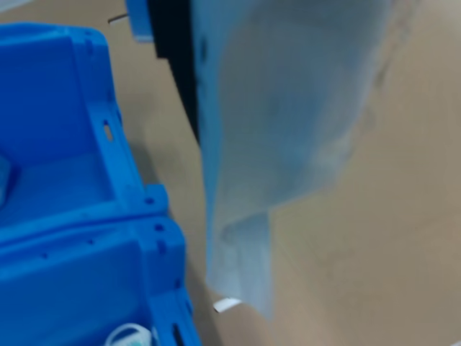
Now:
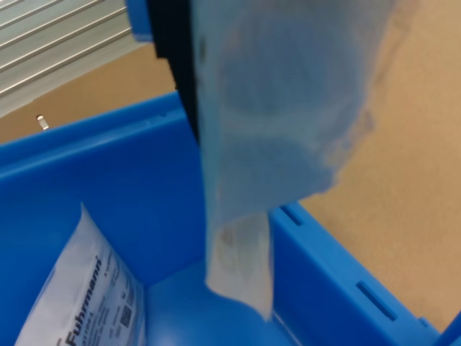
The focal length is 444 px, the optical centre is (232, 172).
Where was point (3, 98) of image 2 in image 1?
out of view
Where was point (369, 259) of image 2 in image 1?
[188, 183]
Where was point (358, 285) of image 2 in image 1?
[126, 187]
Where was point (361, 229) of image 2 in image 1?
[194, 162]
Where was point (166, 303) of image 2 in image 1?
[30, 183]
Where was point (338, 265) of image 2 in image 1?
[120, 173]
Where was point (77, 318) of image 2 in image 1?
out of view
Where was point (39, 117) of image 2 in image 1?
hidden
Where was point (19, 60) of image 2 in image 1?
out of view
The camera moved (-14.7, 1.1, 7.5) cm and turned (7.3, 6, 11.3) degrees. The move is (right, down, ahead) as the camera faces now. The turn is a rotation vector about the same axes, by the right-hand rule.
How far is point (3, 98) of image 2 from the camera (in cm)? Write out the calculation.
In image 1: out of view, so can't triangulate
Depth ≈ 42.4 cm
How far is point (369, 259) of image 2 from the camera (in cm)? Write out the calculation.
In image 1: (188, 183)
Lens distortion: small
With the camera's turn undone = (188, 183) rotated by (-7.3, -6, -11.3) degrees = (149, 254)
Disparity in x = 149 − 369 = -220 px
Pixels from centre = 149 − 232 = -83 px
Depth = (focal length × move right − pixels from centre × move ahead) ÷ disparity = (444 × (-14.7) − (-83) × 7.5) ÷ (-220) = (-6526.8 − (-622.5)) ÷ (-220) = -5904.3 ÷ (-220) = 26.8 cm
